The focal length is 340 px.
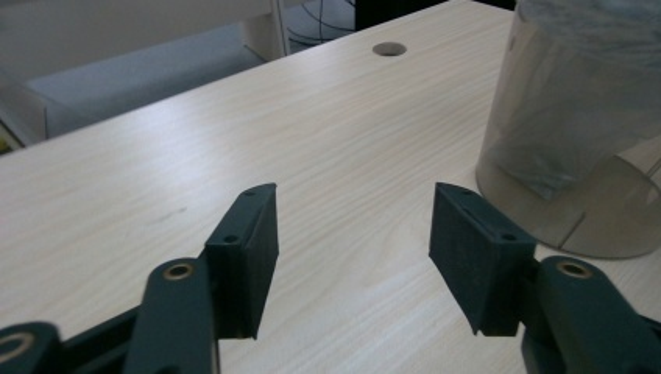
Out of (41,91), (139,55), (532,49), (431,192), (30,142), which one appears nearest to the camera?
(532,49)

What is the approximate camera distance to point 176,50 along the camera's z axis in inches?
85.49

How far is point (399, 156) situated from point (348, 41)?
28.1 centimetres

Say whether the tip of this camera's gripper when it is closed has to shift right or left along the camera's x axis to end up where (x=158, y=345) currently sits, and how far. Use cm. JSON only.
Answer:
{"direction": "left", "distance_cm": 3.6}

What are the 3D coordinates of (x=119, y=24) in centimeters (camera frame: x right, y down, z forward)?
(-82.2, -63.9, 131.2)

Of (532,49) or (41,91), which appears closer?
(532,49)

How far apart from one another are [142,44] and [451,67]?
4.652 ft

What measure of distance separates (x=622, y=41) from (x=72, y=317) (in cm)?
35.9

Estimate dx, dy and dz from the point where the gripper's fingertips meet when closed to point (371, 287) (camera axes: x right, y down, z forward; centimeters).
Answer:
(1.9, 6.2, 11.7)

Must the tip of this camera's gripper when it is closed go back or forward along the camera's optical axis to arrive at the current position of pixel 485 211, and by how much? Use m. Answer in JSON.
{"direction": "back", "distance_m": 0.030}

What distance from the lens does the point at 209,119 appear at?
1.285 feet

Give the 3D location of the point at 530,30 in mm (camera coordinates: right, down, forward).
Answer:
(114, -89, 189)

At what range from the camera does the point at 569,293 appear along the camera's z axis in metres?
0.058

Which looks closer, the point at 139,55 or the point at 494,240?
the point at 494,240

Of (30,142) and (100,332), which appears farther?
(30,142)

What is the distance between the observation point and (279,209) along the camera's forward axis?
0.931 feet

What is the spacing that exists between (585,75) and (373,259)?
16.6 centimetres

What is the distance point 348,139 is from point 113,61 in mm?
2362

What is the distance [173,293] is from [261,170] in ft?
0.870

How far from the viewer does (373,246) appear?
0.252 m

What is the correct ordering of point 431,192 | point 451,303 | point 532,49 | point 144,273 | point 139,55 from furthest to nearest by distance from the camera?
point 139,55
point 431,192
point 144,273
point 451,303
point 532,49

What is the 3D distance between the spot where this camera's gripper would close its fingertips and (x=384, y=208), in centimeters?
17.0

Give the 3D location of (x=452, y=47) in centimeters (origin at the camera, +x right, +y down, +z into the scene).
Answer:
(17.8, -20.0, 48.2)

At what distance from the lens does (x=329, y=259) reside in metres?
0.247

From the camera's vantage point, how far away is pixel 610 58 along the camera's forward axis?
0.165 meters

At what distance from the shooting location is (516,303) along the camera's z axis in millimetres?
72

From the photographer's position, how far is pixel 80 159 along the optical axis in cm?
35.3
